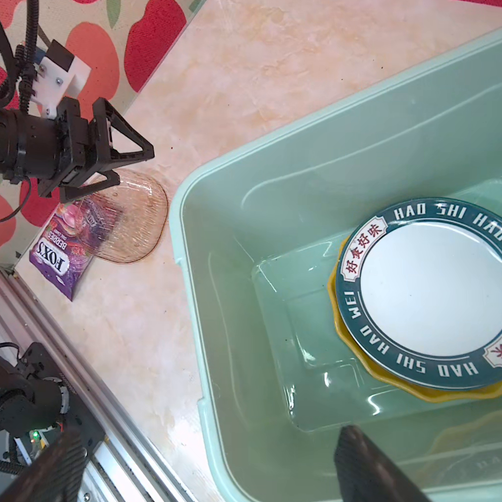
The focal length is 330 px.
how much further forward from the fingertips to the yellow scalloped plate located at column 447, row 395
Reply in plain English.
About 158 mm, forward only.
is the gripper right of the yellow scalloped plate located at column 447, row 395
No.
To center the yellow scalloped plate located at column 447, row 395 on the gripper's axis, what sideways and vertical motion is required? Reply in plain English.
Move 227 mm to the right and 162 mm down.
